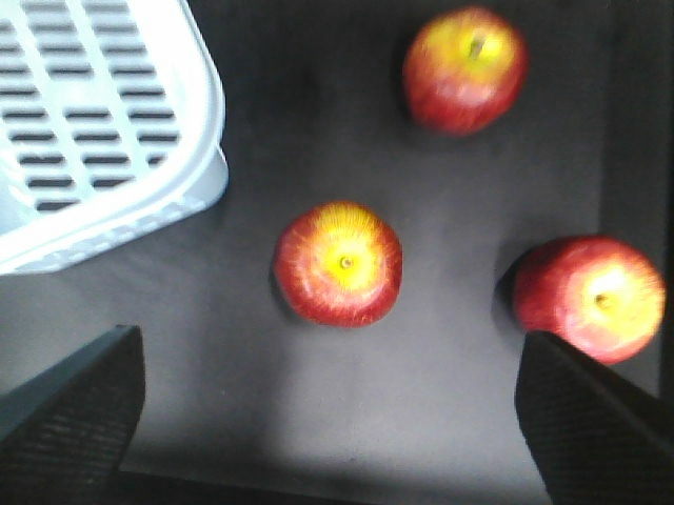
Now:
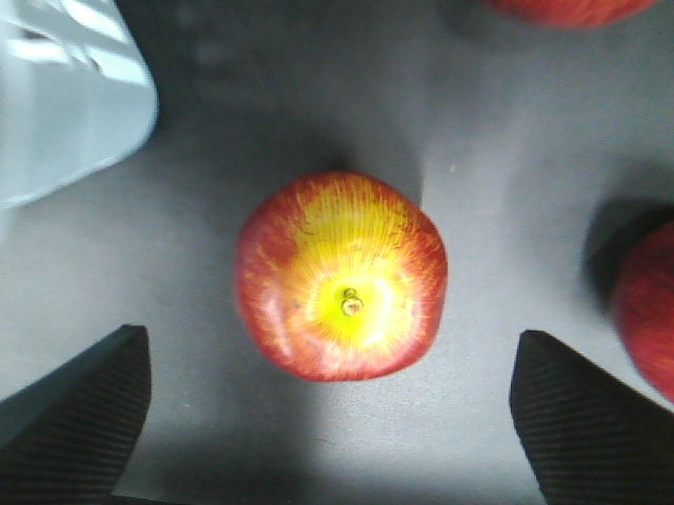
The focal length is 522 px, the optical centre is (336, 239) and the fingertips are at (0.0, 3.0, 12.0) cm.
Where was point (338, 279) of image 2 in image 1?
[339, 247]
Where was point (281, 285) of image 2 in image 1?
[307, 247]
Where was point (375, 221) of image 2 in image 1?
[359, 216]
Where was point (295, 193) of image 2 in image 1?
[314, 207]
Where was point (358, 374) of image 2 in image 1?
[350, 309]
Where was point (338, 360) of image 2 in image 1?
[338, 295]
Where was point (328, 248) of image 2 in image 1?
[333, 229]
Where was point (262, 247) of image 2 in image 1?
[296, 230]
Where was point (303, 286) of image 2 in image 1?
[320, 248]
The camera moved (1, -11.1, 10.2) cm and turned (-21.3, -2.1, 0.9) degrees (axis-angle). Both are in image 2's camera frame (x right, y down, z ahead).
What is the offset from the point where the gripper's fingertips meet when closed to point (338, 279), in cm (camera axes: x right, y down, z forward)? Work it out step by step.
Match in image 1: (339, 247)
Lens distortion: small
Without the rotation = (339, 247) rotated by (21.3, 2.1, -0.9) degrees = (358, 44)
Shift in y = 44 - 279 = -235 px
Pixels from centre = 44 - 239 = -195 px
Depth = (focal length * move down - pixels from centre * move ahead) / shift = (522 * (-11.1) - (-195) * 10.2) / (-235) = (-5794.2 - (-1989)) / (-235) = -3805.2 / (-235) = 16.2 cm
Right of the camera = (x - centre x) * depth / focal length = (338 - 336) * 16.2 / 522 = 0.1 cm
Down from the camera = (y - centre y) * depth / focal length = (279 - 239) * 16.2 / 522 = 1.2 cm
Offset = (right, down, depth) - fingertips = (0.1, 1.2, 16.2) - (0.0, 3.0, 12.0) = (0.1, -1.8, 4.2) cm
Between the fingers? no
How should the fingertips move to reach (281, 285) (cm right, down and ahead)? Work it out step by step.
Match in image 1: (307, 247)
Lens distortion: small
Without the rotation = (307, 247) rotated by (21.3, 2.1, -0.9) degrees = (324, 45)
Shift in y = 45 - 285 = -240 px
Pixels from centre = 45 - 239 = -194 px
Depth = (focal length * move down - pixels from centre * move ahead) / shift = (522 * (-11.1) - (-194) * 10.2) / (-240) = (-5794.2 - (-1978.8)) / (-240) = -3815.4 / (-240) = 15.9 cm
Right of the camera = (x - centre x) * depth / focal length = (281 - 336) * 15.9 / 522 = -1.7 cm
Down from the camera = (y - centre y) * depth / focal length = (285 - 239) * 15.9 / 522 = 1.4 cm
Offset = (right, down, depth) - fingertips = (-1.7, 1.4, 15.9) - (0.0, 3.0, 12.0) = (-1.7, -1.6, 3.9) cm
Between the fingers? no
